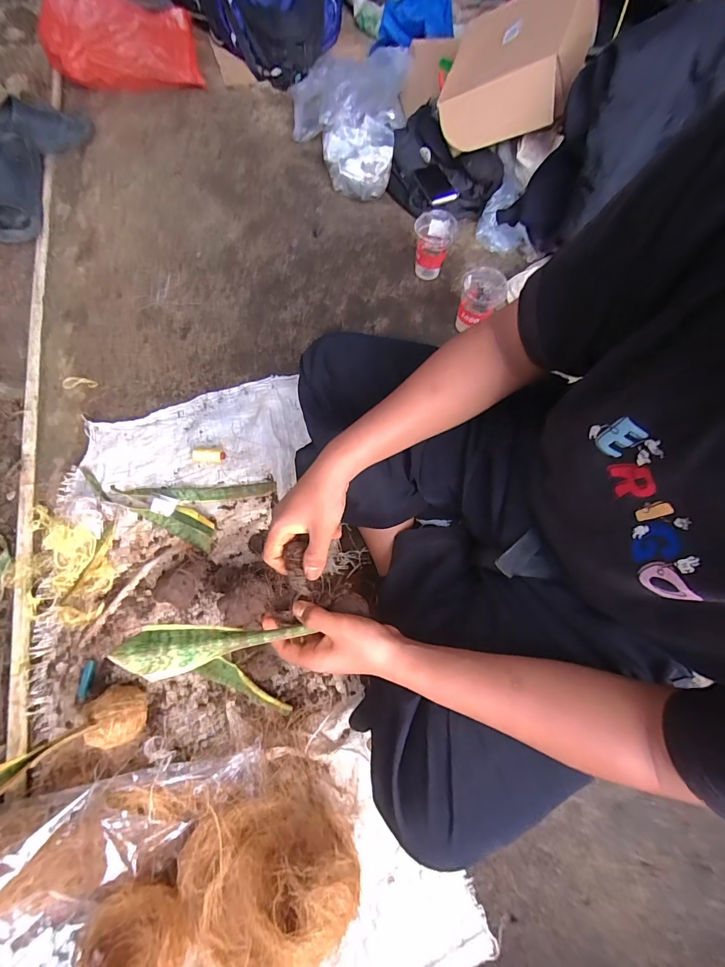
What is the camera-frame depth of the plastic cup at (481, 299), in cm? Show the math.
Edges: (474, 267), (474, 325)
Actual span across the view ~ 12.3 cm
Span in pixels = 325 - 267 = 58 px
Focal length ~ 390 px
Distance = focal length * actual span / span in pixels = 390 * 12.3 / 58 = 82.7 cm
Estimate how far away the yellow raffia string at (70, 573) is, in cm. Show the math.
Edges: (70, 520), (70, 626)
Actual span across the view ~ 17.4 cm
Span in pixels = 626 - 520 = 106 px
Distance = focal length * actual span / span in pixels = 390 * 17.4 / 106 = 64.0 cm
